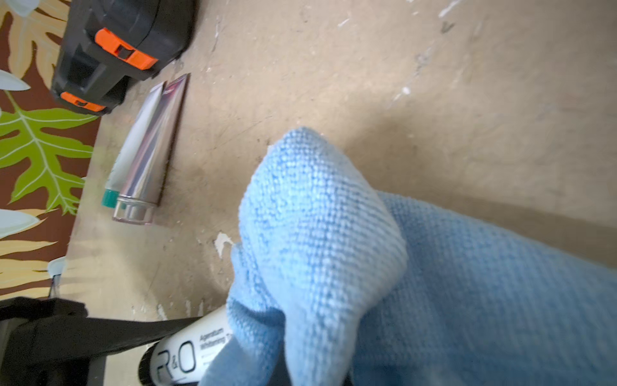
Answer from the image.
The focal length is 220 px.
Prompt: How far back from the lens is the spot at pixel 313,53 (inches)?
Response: 5.5 inches

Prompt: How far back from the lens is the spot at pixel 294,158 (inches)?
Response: 2.7 inches

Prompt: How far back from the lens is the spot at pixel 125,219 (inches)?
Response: 8.5 inches

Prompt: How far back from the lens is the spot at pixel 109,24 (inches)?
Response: 8.5 inches

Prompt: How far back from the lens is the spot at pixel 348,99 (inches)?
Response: 4.7 inches

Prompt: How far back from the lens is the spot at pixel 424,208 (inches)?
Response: 3.2 inches

